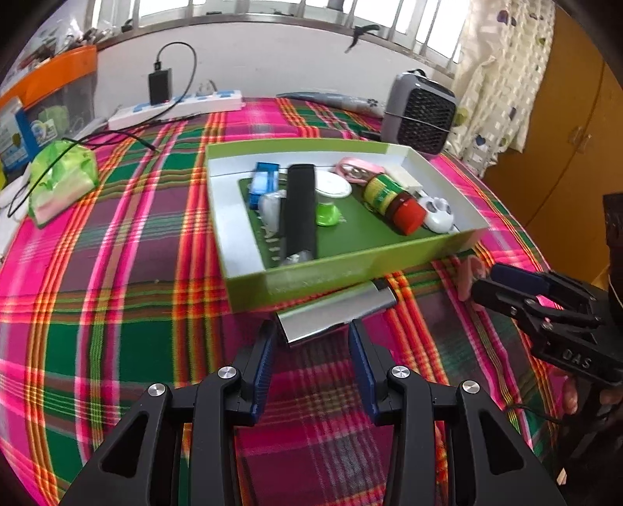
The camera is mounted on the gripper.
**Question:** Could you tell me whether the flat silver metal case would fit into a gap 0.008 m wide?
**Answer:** No

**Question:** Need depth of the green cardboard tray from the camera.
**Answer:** Around 0.135 m

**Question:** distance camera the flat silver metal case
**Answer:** Around 0.131 m

